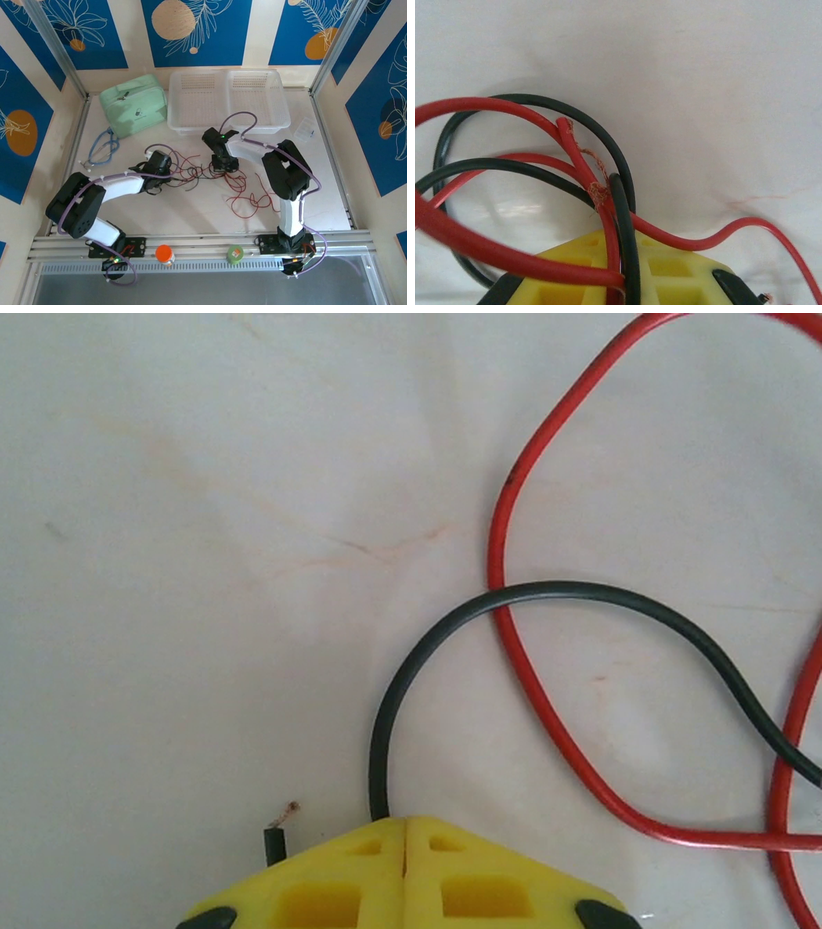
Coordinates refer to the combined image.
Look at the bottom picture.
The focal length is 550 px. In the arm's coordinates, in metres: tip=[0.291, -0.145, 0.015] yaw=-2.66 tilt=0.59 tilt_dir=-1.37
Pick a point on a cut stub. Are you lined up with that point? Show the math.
Cut stub: at (277, 839)
Where the gripper would land: (403, 844)
Gap right in the image ≈ -0.022 m
Gap up in the image ≈ 0.003 m
Image right, in the arm's axes = (cos(yaw), sin(yaw)) = (cos(-2.66), sin(-2.66)) = (-0.886, -0.463)
Image up, in the arm's axes = (-sin(yaw), cos(yaw)) = (0.463, -0.886)
Move = gap right · image right + gap up · image up = -0.022 · (-0.886, -0.463) + 0.003 · (0.463, -0.886) = (0.021, 0.008) m
Goal = tip + move = (0.291, -0.145) + (0.021, 0.008) = (0.312, -0.137) m
Distance to move = √(0.021² + 0.008²) = 0.022 m
Lined up (within 0.02 m)? 0.022 ≥ 0.02, so no
